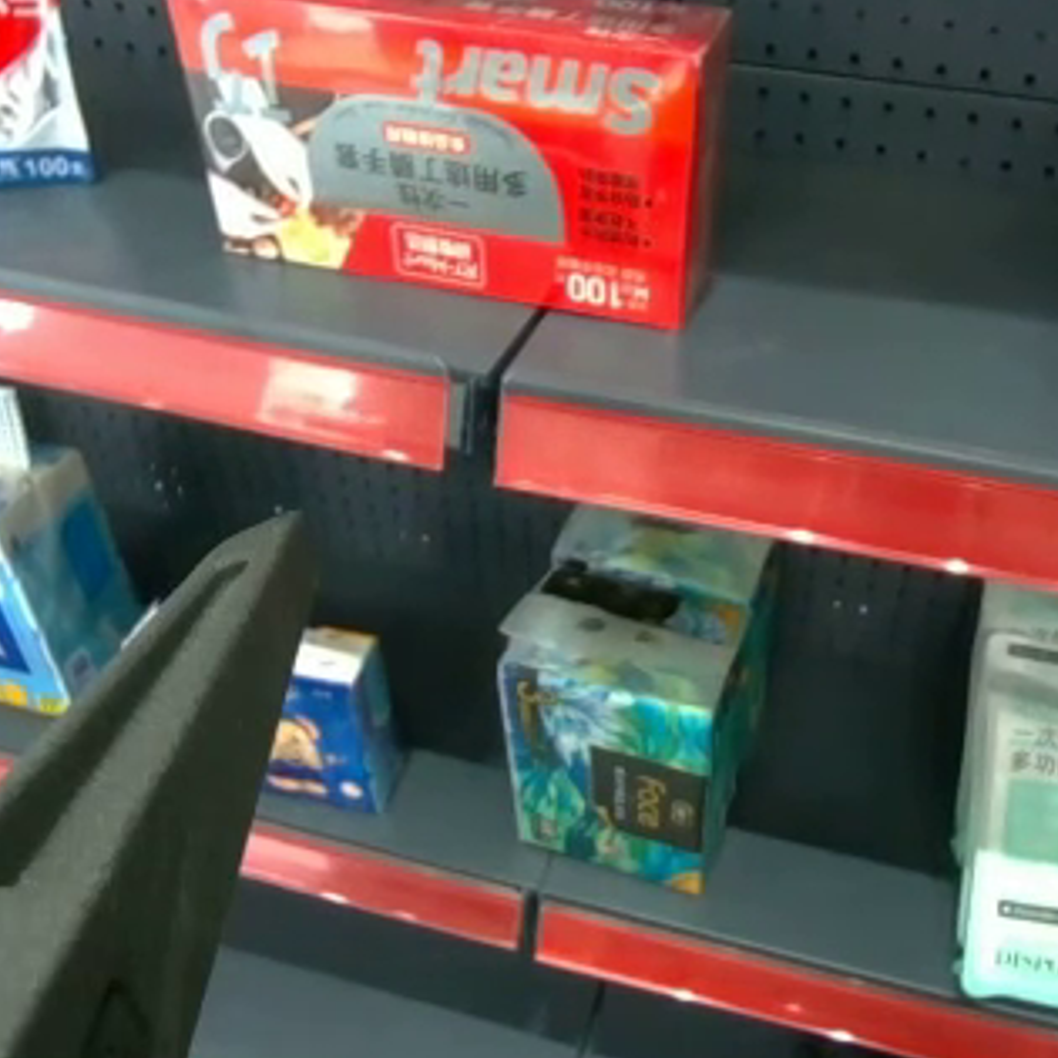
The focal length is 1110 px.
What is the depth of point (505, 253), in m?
0.492
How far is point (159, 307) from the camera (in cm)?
47.7
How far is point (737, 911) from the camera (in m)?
0.700
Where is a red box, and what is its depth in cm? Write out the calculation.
Location: (461, 129)
Endpoints: (195, 109), (712, 170)
Size in the image = sqrt((712 - 195)**2 + (170 - 109)**2) = 521 px
Real size ~ 22.8 cm
Depth = focal length * real size / size in the image = 1110 * 22.8 / 521 = 48.6 cm
